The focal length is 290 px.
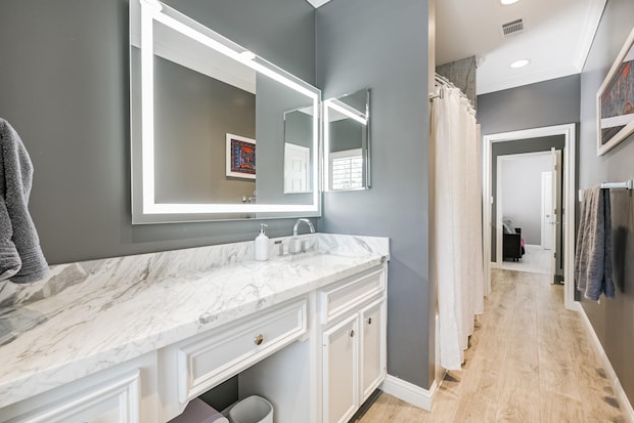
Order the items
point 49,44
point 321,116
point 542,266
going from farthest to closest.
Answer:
1. point 542,266
2. point 321,116
3. point 49,44

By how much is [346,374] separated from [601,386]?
67.3 inches

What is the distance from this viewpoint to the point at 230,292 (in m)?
1.01

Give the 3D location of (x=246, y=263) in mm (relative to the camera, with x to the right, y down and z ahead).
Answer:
(-371, 276, 1516)

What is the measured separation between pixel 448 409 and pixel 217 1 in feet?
8.29

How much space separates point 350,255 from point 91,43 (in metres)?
1.59

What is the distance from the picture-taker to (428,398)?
5.28 feet

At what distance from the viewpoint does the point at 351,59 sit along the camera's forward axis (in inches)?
75.4

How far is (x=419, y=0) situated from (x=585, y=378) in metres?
2.60

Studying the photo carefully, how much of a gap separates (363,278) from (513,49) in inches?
110

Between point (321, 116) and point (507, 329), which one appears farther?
point (507, 329)

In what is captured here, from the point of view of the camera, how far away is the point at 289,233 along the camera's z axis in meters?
1.89

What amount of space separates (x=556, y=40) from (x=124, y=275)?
372cm

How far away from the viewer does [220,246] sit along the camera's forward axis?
57.0 inches

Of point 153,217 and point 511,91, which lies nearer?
point 153,217

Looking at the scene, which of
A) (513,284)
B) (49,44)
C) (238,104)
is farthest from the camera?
(513,284)

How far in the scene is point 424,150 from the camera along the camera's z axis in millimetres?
1608

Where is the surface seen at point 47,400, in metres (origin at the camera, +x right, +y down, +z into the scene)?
(-0.53, 0.37, 0.56)

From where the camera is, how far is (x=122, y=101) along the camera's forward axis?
1129mm

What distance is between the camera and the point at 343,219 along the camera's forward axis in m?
1.96

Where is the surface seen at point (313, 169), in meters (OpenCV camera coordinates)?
(-0.03, -0.30, 2.03)

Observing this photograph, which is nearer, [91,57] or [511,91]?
[91,57]

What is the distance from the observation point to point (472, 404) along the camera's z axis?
1.65 metres
